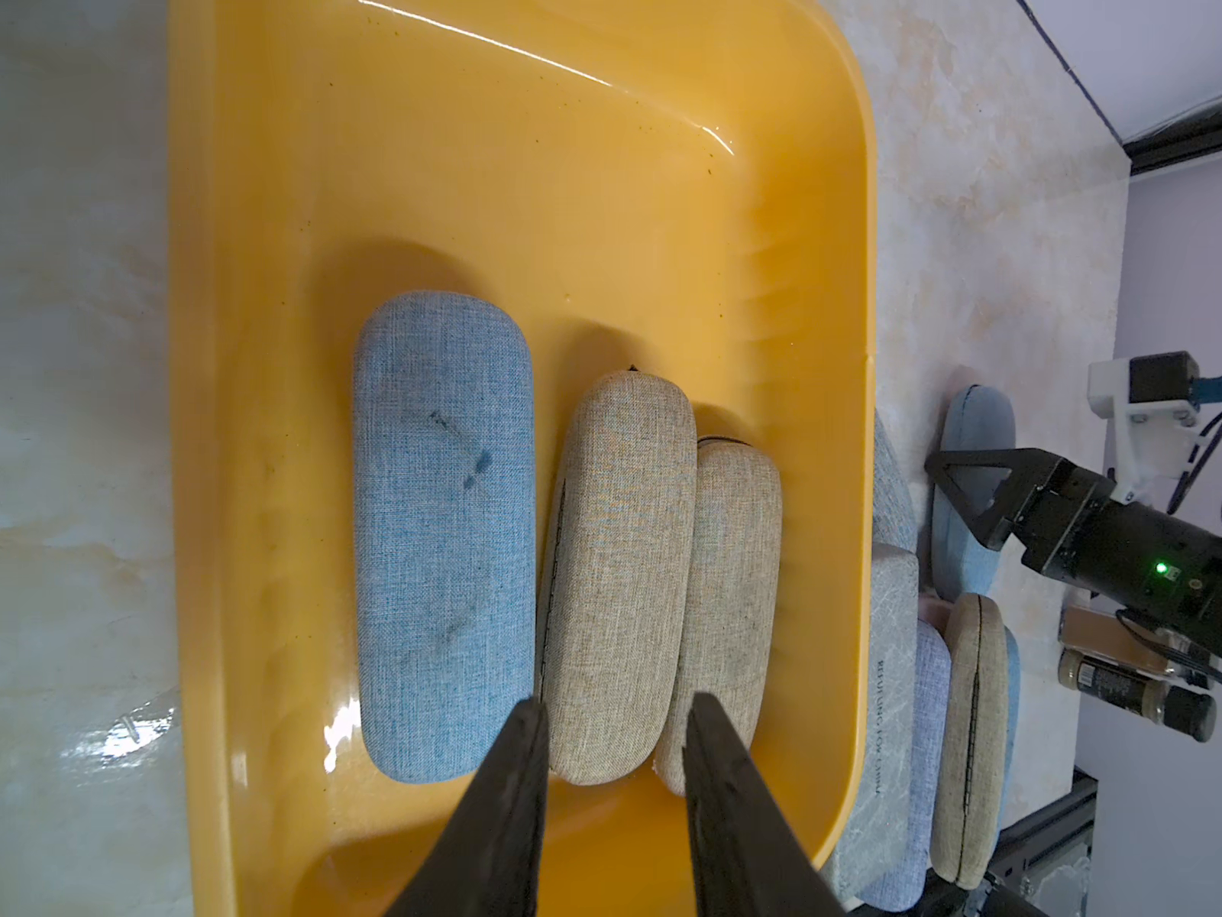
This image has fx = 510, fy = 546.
Q1. What does the angled blue case at 444,367 measure lengthwise in cm? Tell me briefly.
A1. I'd guess 15.2 cm.

Q2. Let me know the depth of the yellow tray at 601,163. Measure in cm. Tell me briefly.
A2. 23.1 cm from the camera.

Q3. Exceeds 3 cm in width: the angled blue case at 444,367?
A3. yes

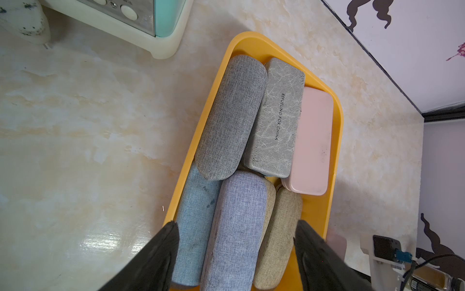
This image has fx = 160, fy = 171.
Q4. What does the grey woven oval case at 238,99 measure lengthwise in cm? Tell me briefly.
A4. I'd guess 15.7 cm.

Q5. Let me know the depth of the grey woven oval case at 238,99. Measure in cm. Tell me briefly.
A5. 20.1 cm from the camera.

Q6. Exceeds 2 cm in width: the grey woven oval case at 238,99?
A6. yes

